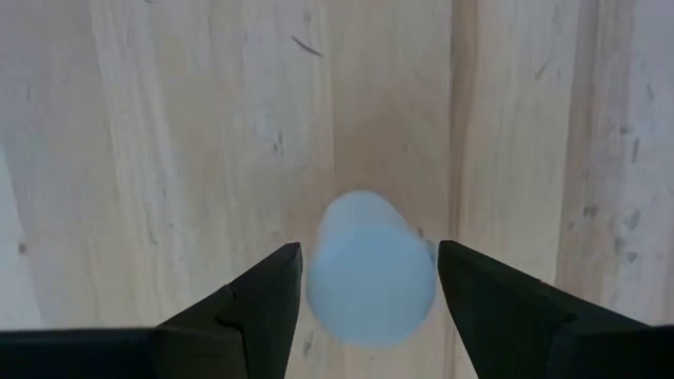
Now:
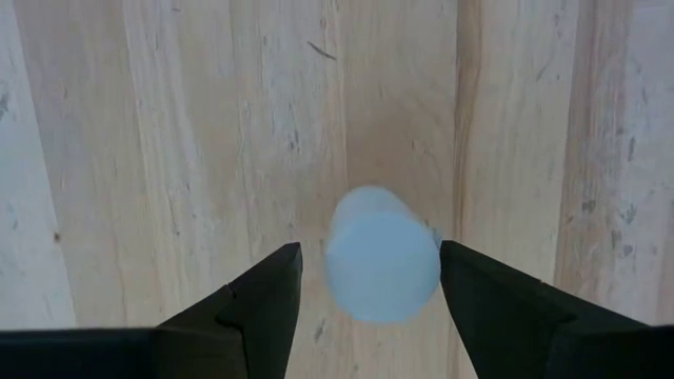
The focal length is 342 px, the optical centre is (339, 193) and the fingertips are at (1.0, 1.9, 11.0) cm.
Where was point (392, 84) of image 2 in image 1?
[382, 83]
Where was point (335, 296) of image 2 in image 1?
[322, 317]
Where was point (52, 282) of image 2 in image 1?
[17, 296]
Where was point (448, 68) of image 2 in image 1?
[441, 68]
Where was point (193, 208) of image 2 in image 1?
[170, 217]
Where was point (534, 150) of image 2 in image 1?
[533, 152]
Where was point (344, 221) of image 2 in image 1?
[334, 232]
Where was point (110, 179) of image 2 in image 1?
[79, 188]
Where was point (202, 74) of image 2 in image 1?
[179, 73]
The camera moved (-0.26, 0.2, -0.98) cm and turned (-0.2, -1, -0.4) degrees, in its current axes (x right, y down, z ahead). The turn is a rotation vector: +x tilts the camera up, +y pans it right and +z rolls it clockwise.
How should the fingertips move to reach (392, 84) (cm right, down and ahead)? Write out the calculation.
In image 1: (382, 83)
Lens distortion: small
Corrected for the turn = (382, 83) rotated by (0.2, 1, 0.4) degrees = (389, 82)
Parallax in x = 389 - 392 = -3 px, too small to triangulate
Depth ~ 14.2 cm
Right of the camera = (x - centre x) * depth / focal length = (392 - 339) * 14.2 / 342 = 2.2 cm
Down from the camera = (y - centre y) * depth / focal length = (84 - 193) * 14.2 / 342 = -4.5 cm
Offset = (right, down, depth) - fingertips = (2.2, -4.5, 14.2) - (1.0, 1.9, 11.0) = (1.2, -6.4, 3.2) cm
If I closed now, would that point be between the fingertips? no
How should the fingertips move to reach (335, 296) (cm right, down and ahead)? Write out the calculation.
In image 1: (322, 317)
Lens distortion: small
Corrected for the turn = (322, 317) rotated by (0.2, 1, 0.4) degrees = (327, 315)
Parallax in y = 315 - 296 = 19 px
Pixels from centre = 315 - 193 = 122 px
Depth = (focal length * move down - pixels from centre * move ahead) / parallax = (342 * 0.2 - 122 * (-0.98)) / 19 = (68.4 - (-119.56)) / 19 = 187.96 / 19 = 9.9 cm
Right of the camera = (x - centre x) * depth / focal length = (335 - 339) * 9.9 / 342 = -0.1 cm
Down from the camera = (y - centre y) * depth / focal length = (296 - 193) * 9.9 / 342 = 3.0 cm
Offset = (right, down, depth) - fingertips = (-0.1, 3.0, 9.9) - (1.0, 1.9, 11.0) = (-1.1, 1.1, -1.1) cm
If I closed now, would that point be between the fingertips? yes
